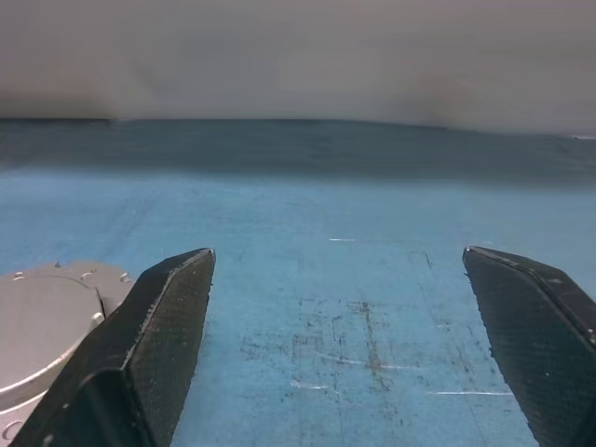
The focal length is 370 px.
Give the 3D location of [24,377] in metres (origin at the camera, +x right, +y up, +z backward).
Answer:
(-0.088, -0.048, -0.114)

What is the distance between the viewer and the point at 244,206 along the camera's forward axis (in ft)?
0.974

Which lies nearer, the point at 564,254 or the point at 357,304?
the point at 357,304

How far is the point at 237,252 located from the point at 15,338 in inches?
5.21

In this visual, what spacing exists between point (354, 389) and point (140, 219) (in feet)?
0.650

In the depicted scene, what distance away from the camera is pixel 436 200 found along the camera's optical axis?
31.9cm

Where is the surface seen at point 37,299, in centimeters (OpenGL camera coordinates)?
(-10.4, -2.8, -14.1)

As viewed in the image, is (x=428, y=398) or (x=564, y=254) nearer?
(x=428, y=398)

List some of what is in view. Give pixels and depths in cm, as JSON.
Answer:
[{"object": "lid", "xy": [41, 326], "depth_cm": 13.0}]

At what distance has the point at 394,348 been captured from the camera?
180 millimetres

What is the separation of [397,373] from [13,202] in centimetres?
31.2

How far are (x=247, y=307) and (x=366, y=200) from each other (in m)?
0.158

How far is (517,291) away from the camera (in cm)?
7.9

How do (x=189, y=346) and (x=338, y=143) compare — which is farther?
(x=338, y=143)

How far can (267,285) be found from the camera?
21.6 centimetres

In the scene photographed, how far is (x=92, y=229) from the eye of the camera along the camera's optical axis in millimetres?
258

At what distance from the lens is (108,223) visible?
0.266 m

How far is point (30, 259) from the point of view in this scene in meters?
0.227
